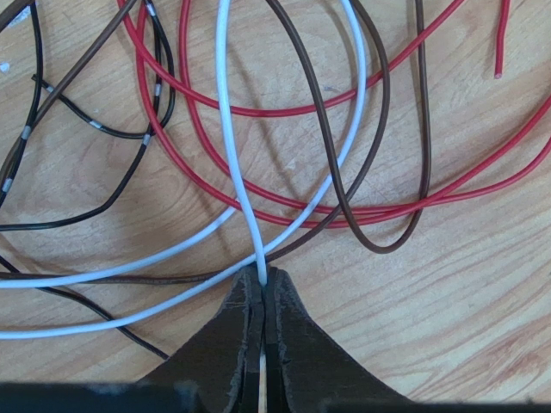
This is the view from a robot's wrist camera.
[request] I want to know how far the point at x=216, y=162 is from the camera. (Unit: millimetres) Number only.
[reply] 146
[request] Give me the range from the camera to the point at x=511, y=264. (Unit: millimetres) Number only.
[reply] 166
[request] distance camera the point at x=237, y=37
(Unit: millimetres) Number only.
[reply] 144
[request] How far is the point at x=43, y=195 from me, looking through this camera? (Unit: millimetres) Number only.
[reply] 140
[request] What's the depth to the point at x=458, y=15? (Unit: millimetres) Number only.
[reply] 154
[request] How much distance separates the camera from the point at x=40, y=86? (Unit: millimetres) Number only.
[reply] 136
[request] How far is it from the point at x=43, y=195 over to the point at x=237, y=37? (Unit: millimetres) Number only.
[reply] 64
